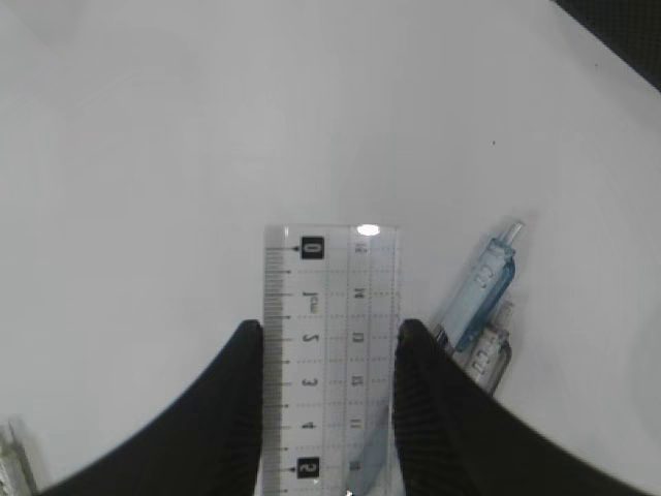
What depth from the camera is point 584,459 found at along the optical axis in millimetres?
216

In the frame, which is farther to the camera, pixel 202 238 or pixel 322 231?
pixel 202 238

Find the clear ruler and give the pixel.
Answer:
(331, 341)

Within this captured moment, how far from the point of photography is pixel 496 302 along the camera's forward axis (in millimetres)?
207

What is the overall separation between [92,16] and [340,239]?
0.179 metres

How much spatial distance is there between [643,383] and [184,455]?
208mm

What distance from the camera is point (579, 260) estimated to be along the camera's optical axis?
8.19 inches

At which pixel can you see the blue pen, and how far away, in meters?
[480,293], 0.203 meters

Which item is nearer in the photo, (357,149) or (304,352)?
(304,352)

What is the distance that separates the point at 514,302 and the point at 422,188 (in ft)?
0.200

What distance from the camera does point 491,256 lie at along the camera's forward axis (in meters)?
0.204

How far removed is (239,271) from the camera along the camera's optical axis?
223 mm

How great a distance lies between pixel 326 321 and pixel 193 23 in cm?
16.1

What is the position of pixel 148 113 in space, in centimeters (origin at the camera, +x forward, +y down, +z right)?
(22.0, -5.0, -8.0)

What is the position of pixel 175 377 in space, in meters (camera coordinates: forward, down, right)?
(0.231, 0.068, -0.071)

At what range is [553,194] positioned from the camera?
20.7 centimetres

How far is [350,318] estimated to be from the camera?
0.110 metres

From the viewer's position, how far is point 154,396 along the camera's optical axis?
233 mm

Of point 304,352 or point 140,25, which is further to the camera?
point 140,25
